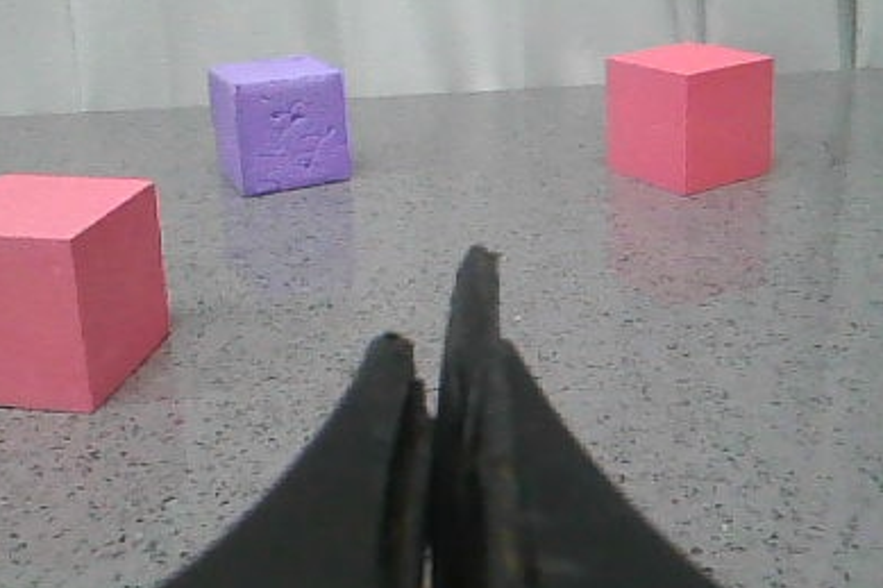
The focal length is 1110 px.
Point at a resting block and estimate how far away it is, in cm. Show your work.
Pixel: (278, 110)
Opposite edges: (216, 132), (346, 117)
Size in pixels = √((346 − 216)² + (132 − 117)²) = 131 px
Physical size ≈ 7.0 cm
Depth = focal length × physical size / size in pixels = 1110 × 7.0 / 131 = 59.3 cm
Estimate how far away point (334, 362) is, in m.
0.39
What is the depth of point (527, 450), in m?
0.09
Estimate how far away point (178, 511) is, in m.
0.31
